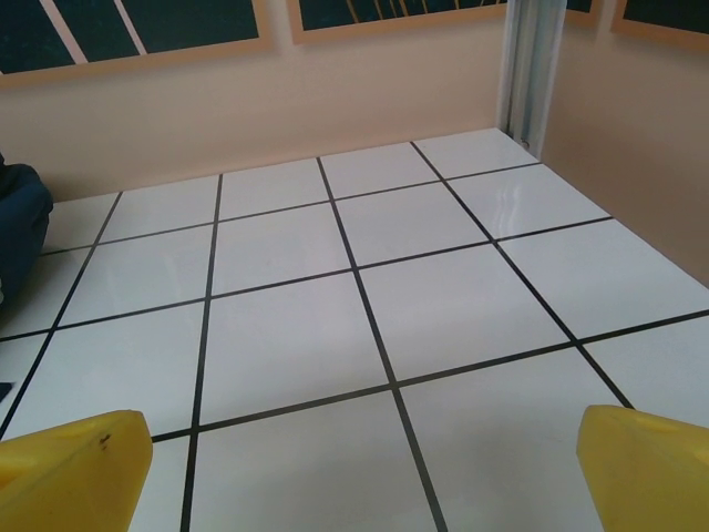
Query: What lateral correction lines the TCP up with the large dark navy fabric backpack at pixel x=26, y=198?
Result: 0.227 metres to the left
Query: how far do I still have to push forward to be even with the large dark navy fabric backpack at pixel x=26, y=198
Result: 0.218 metres
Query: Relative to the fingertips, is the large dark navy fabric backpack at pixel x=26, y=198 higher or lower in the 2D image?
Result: higher
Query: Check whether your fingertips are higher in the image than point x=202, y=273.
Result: no
